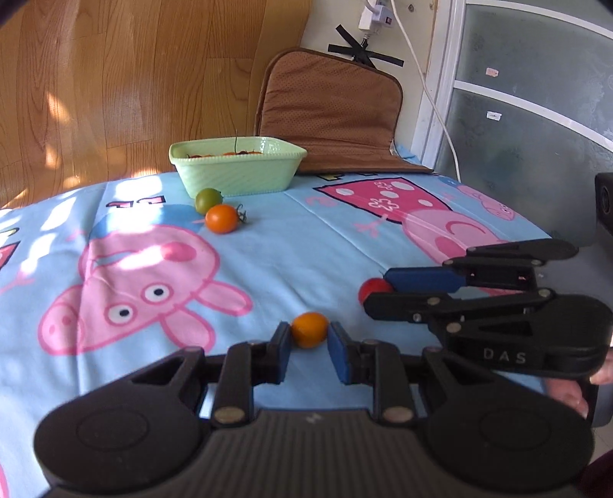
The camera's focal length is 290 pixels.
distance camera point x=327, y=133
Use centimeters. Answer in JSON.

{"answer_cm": 57.2}

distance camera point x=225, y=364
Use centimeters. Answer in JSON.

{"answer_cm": 8.5}

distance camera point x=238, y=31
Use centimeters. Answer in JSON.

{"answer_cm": 35.0}

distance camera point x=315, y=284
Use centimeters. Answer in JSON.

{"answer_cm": 21.1}

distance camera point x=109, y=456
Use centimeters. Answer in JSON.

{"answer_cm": 3.6}

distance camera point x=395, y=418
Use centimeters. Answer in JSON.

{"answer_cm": 5.7}

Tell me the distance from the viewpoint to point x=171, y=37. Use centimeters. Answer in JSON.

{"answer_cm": 30.3}

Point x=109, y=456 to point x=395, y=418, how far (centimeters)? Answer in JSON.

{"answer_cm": 6.4}

